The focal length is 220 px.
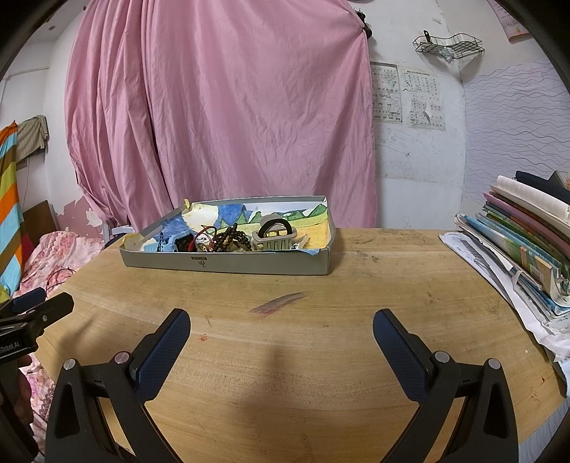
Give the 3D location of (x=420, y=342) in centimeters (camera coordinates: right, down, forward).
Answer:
(5.5, 3.7, 6.8)

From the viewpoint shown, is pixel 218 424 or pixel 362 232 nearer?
pixel 218 424

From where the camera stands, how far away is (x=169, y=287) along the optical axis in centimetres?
26.2

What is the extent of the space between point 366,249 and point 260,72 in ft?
2.645

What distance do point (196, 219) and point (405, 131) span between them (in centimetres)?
88.6

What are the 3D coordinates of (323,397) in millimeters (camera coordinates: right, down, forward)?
(30, 108, 130)

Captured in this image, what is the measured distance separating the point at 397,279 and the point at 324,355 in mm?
140

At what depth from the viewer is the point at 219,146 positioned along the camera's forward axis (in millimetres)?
865

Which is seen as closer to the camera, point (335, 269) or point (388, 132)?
point (335, 269)

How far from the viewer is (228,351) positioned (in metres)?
0.174

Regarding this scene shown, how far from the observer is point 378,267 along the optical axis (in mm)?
269

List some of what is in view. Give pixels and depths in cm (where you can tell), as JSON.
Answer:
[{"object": "light blue watch", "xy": [167, 245], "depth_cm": 28.5}, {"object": "round wooden table", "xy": [302, 338], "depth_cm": 18.3}, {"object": "shallow grey box", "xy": [228, 265], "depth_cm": 27.5}, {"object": "red cord", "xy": [192, 244]}, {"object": "small beige basket clip", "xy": [274, 238], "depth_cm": 29.0}]

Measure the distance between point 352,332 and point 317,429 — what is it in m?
0.096

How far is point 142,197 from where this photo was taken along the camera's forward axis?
80.1cm

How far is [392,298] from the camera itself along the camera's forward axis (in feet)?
0.699

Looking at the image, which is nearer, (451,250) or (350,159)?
(451,250)

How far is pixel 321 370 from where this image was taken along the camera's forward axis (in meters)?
0.152

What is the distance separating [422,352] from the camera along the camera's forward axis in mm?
62
